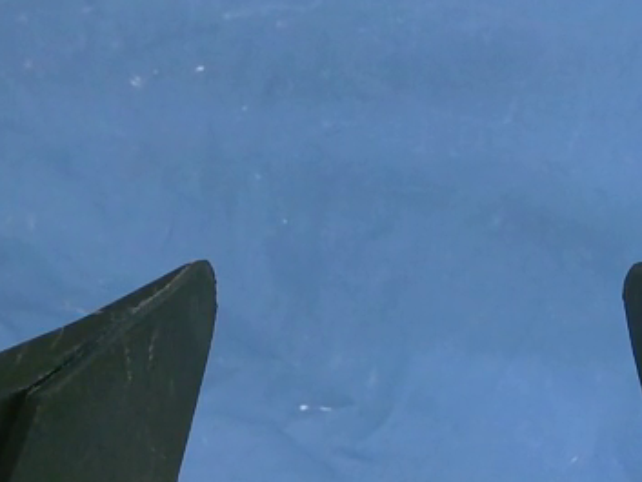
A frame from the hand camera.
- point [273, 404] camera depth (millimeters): 336
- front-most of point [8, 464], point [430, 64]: point [8, 464]
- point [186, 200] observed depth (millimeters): 313
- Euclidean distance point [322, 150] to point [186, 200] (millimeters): 63
